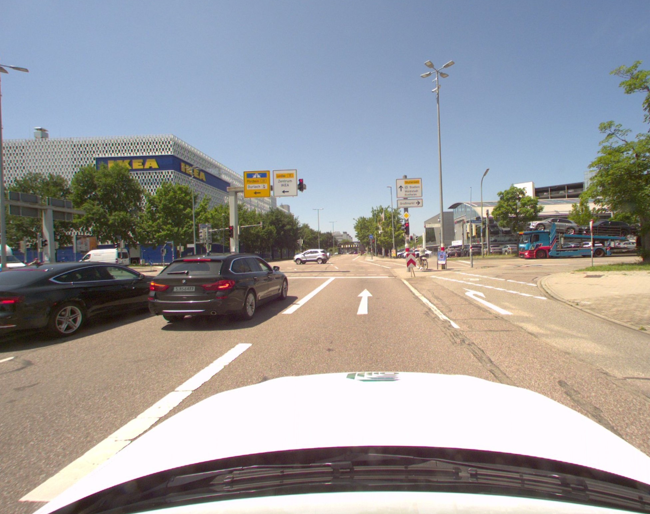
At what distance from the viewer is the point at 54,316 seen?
6.59m

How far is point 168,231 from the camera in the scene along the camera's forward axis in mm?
59941

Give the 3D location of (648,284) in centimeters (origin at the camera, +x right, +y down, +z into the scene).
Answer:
(1140, 98, 993)

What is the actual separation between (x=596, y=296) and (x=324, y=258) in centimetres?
2896

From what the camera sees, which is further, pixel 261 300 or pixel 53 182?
pixel 53 182

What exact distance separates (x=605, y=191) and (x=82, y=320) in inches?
983

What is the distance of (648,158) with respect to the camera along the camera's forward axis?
16.2 meters

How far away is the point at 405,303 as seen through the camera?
900cm

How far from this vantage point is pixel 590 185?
17.6 metres

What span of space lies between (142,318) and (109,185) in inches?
2552

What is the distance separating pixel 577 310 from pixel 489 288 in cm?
426

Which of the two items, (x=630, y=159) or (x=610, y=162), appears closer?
(x=630, y=159)

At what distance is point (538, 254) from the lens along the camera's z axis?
29242mm

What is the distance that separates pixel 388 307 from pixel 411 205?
13.4 metres

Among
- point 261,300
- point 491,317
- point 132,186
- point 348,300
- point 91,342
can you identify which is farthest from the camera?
point 132,186

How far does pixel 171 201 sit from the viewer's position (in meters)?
61.7

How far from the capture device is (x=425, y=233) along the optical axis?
54.8 metres

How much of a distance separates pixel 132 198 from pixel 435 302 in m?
69.4

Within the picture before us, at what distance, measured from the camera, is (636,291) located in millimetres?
8851

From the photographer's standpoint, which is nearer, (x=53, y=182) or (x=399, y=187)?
(x=399, y=187)

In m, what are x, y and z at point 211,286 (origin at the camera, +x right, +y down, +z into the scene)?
(-2.02, 0.54, 6.28)

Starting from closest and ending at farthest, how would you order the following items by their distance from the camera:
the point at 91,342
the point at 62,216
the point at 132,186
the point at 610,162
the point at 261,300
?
the point at 91,342 → the point at 261,300 → the point at 610,162 → the point at 62,216 → the point at 132,186

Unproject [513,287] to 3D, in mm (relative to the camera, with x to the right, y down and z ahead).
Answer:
(7413, 1208, 11767)
